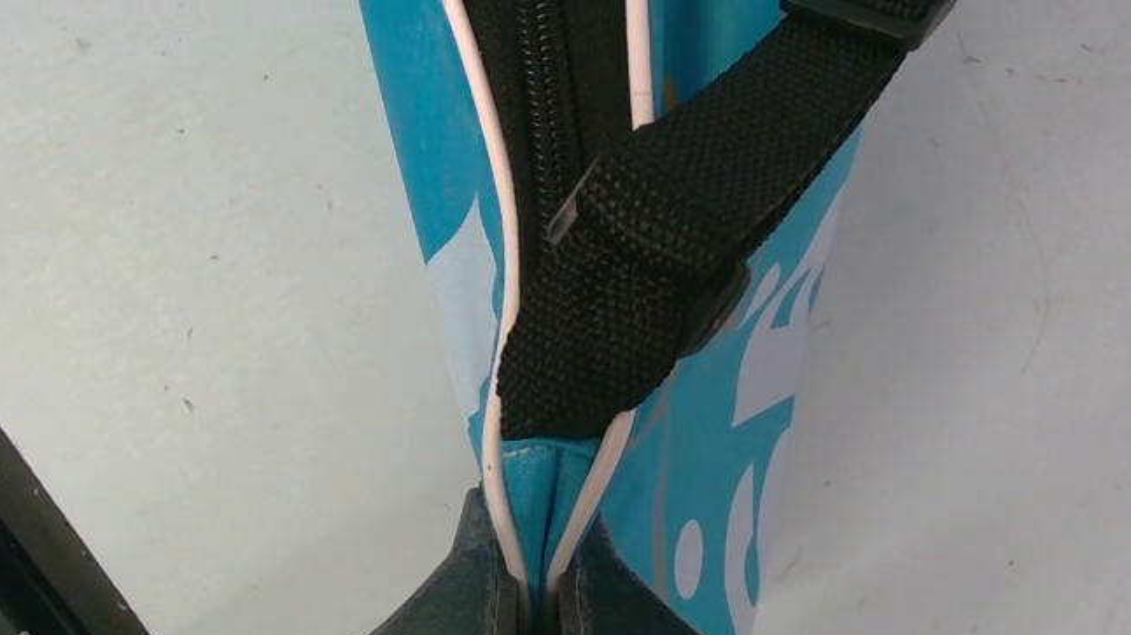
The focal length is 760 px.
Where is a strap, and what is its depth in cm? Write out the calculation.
Position in the image: (688, 191)
Edge pixels: (621, 142), (762, 243)
Span in the image = √((762 − 621)² + (243 − 142)²) = 173 px
Actual span ≈ 2.1 cm
Depth = focal length × actual span / span in the image = 760 × 2.1 / 173 = 9.2 cm
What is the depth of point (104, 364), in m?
0.255
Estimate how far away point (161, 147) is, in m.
0.248
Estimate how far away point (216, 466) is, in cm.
27.0
